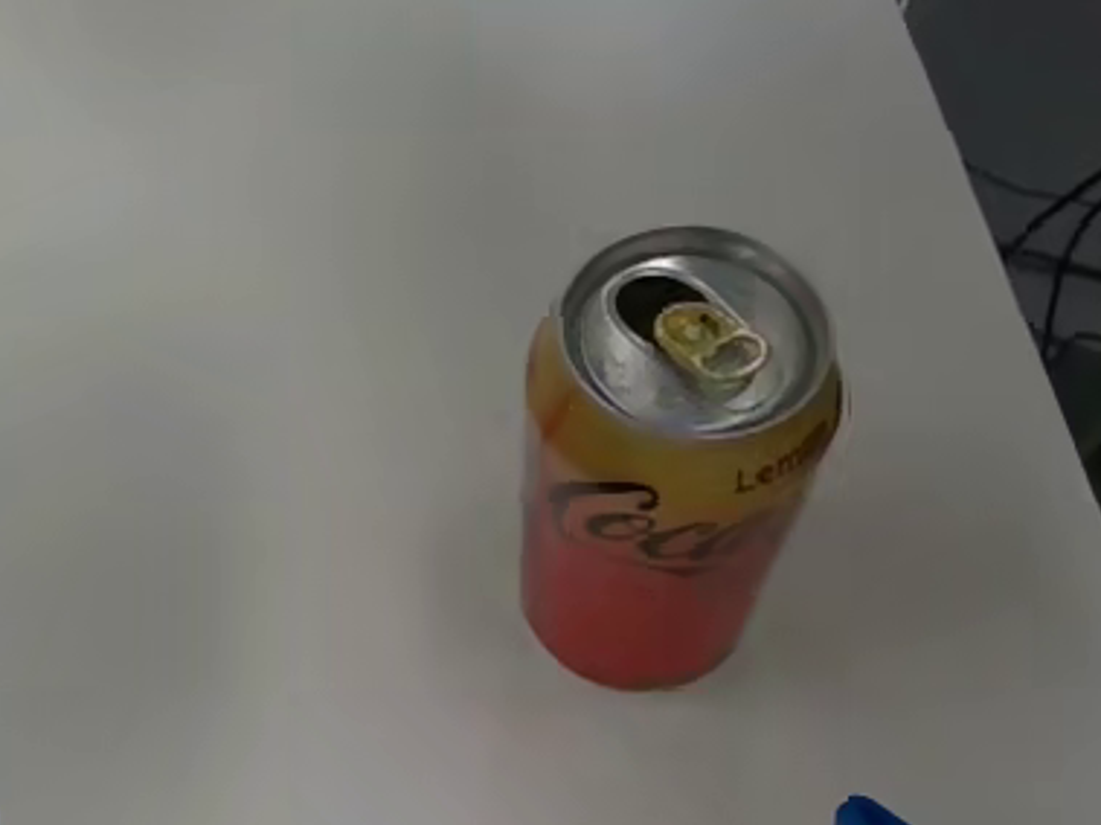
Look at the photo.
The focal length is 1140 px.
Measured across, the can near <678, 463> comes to 0.061m.
